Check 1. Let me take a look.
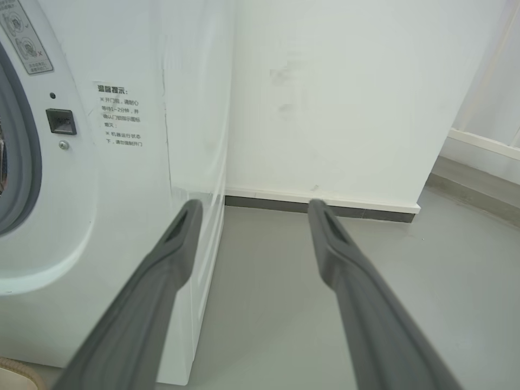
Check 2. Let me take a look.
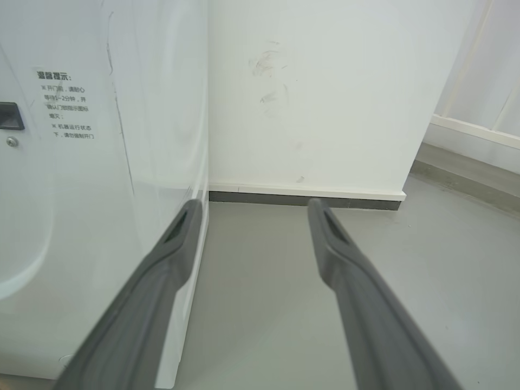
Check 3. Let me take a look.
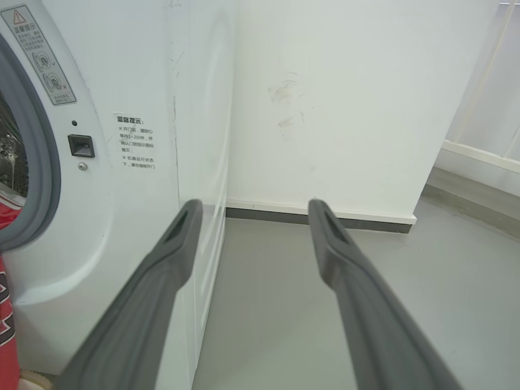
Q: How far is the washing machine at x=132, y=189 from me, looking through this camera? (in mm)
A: 258 millimeters
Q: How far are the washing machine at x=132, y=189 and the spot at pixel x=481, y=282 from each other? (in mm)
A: 1058 millimeters
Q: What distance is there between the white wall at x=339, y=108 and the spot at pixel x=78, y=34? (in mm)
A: 745 millimeters
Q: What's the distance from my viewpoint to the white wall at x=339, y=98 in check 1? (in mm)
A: 789 millimeters
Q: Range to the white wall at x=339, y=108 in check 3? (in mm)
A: 817 millimeters
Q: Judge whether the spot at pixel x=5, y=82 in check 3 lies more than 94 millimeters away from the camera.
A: Yes
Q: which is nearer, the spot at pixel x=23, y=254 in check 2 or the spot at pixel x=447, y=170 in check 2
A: The spot at pixel x=23, y=254 in check 2
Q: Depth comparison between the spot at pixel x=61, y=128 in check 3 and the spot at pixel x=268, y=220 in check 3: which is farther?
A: The spot at pixel x=268, y=220 in check 3
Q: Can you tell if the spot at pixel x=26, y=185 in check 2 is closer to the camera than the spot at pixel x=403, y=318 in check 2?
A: No
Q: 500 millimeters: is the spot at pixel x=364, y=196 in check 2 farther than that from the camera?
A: Yes
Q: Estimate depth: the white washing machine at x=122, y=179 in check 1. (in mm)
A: 237 millimeters
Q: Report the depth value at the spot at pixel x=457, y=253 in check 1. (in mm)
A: 896 millimeters
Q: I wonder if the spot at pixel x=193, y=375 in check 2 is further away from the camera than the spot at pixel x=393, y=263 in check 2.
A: No
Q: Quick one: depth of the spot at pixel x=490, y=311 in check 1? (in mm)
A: 704 millimeters
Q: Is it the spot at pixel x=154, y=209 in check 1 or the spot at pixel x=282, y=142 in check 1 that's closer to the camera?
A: The spot at pixel x=154, y=209 in check 1
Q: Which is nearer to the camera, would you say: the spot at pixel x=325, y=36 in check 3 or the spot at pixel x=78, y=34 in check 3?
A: The spot at pixel x=78, y=34 in check 3
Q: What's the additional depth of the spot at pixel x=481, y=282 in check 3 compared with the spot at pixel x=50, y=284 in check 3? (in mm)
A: 494 millimeters
